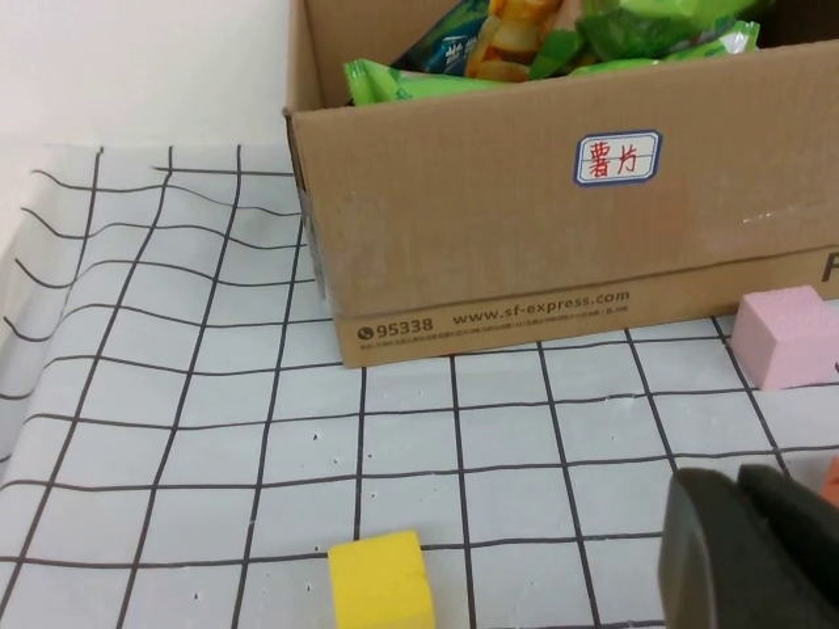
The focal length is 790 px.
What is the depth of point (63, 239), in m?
0.540
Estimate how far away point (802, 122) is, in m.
0.363
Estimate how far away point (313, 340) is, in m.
0.460
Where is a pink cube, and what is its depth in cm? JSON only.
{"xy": [784, 340], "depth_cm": 38.0}
